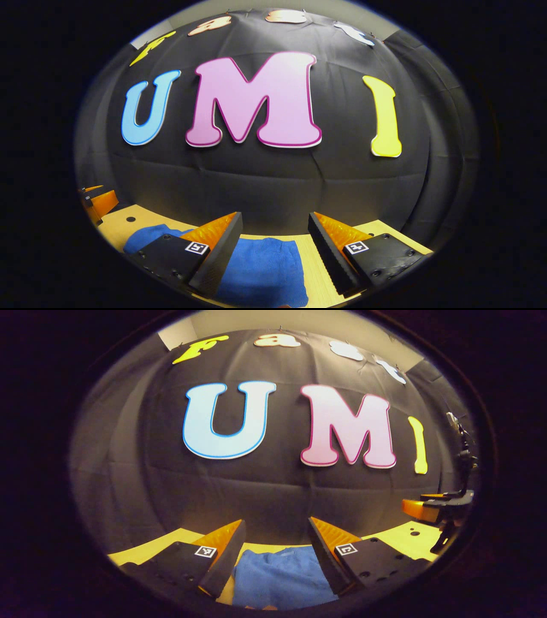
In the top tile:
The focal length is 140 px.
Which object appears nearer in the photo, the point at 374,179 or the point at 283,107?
the point at 283,107

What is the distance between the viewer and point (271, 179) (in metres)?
0.311

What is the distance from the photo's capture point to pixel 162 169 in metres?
0.304

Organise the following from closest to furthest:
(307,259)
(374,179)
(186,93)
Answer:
(307,259) < (186,93) < (374,179)

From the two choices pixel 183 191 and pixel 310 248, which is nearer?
pixel 310 248

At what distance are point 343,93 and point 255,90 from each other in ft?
0.724

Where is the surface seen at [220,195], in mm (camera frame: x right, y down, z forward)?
(-137, 109, 319)

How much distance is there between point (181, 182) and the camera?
31.2 centimetres

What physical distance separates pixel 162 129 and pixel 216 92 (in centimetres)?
20.3

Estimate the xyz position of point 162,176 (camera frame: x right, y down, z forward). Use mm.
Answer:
(-337, 63, 308)

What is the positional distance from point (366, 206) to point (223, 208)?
1.413ft

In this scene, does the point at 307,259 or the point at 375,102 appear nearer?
the point at 307,259

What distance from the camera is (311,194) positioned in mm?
320

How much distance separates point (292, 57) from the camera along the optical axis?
0.870ft

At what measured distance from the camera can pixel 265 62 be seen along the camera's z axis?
0.266 meters

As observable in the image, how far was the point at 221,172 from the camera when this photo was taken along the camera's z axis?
1.008 ft

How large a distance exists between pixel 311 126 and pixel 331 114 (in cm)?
6.4

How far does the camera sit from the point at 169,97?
10.89 inches

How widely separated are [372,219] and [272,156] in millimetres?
451

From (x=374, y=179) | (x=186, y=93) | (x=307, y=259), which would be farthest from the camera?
(x=374, y=179)

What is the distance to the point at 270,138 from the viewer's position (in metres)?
0.291

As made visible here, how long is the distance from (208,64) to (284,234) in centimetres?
61.5

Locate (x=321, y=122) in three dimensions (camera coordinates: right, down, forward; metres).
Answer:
(0.106, -0.090, 0.288)
